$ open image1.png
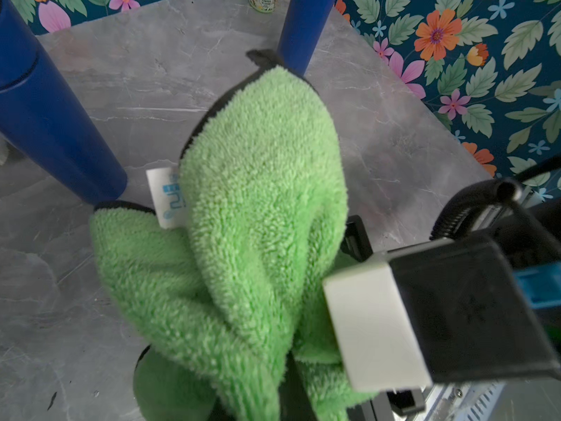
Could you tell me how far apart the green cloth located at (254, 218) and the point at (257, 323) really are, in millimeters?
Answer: about 29 mm
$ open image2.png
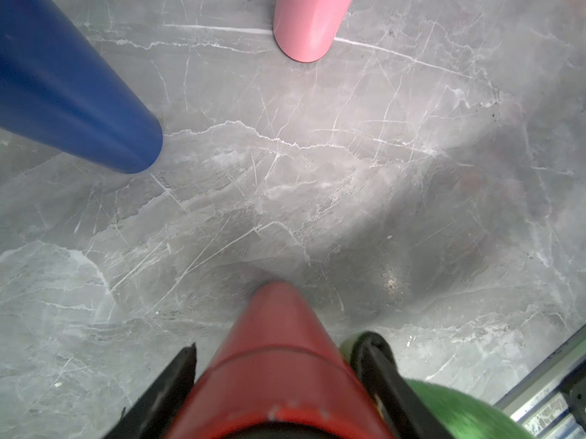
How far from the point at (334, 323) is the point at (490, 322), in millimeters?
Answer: about 188 mm
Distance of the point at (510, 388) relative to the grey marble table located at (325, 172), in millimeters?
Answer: about 327 mm
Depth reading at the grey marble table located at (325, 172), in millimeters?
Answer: about 266 mm
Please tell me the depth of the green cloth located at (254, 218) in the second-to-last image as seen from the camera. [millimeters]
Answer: about 76 mm
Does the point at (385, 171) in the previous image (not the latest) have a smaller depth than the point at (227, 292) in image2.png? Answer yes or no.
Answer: no
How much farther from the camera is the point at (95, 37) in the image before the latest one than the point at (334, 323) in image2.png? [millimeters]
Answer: 123 mm
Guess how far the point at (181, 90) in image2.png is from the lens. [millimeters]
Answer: about 243 mm
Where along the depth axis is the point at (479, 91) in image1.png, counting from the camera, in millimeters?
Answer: about 502 mm
